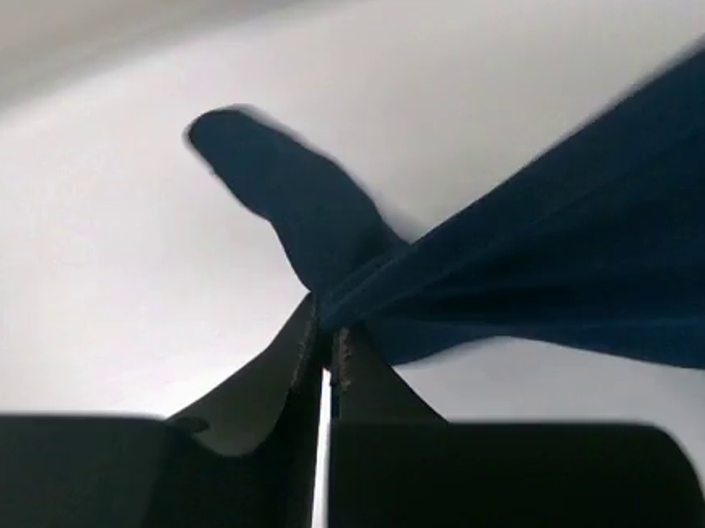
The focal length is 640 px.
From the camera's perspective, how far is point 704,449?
0.390 meters

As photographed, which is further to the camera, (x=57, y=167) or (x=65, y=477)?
(x=57, y=167)

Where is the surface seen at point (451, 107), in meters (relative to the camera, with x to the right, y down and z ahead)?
(0.069, -0.109, 0.434)

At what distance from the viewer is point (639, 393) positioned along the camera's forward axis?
15.78 inches

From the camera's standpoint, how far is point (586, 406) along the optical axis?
0.402m

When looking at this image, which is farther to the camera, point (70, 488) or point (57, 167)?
point (57, 167)

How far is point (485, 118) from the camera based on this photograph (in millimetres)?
432

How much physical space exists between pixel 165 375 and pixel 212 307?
53mm

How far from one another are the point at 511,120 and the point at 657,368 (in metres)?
0.187

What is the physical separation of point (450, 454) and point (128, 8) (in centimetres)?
47.5

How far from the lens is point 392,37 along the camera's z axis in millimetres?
444

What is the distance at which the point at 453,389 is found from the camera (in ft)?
1.337

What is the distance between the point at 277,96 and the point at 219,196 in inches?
3.22

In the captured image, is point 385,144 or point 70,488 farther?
point 385,144

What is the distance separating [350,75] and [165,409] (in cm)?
25.7

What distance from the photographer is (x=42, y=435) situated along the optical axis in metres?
0.034

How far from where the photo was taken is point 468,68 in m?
0.438

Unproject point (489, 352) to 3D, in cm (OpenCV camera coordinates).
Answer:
(8.8, 5.7, 41.0)

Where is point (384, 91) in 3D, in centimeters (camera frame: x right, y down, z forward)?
(2.2, -12.1, 43.8)

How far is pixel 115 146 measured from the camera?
44.1 cm

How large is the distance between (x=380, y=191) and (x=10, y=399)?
11.03 inches
